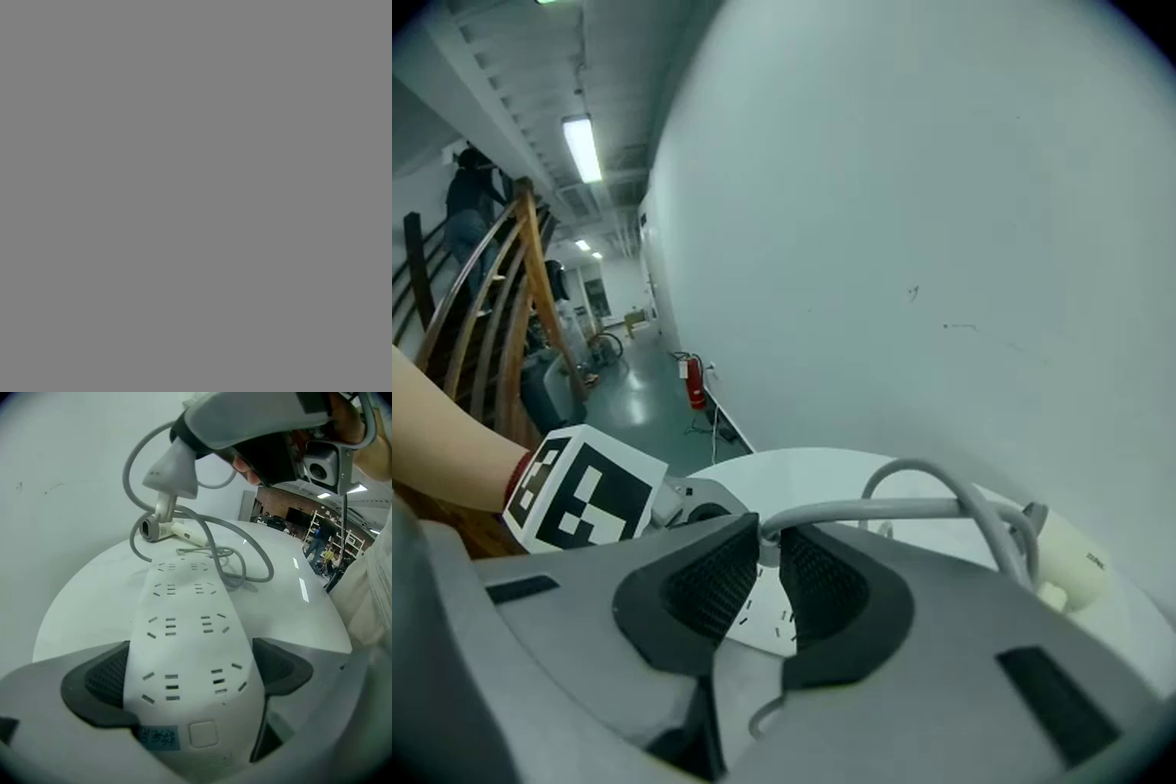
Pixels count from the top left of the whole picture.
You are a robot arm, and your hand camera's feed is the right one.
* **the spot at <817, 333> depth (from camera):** 51.5cm
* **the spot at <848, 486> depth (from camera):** 27.8cm
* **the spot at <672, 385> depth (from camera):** 230.4cm
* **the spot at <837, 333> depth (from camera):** 46.0cm
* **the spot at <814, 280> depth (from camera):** 46.7cm
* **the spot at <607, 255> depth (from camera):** 301.8cm
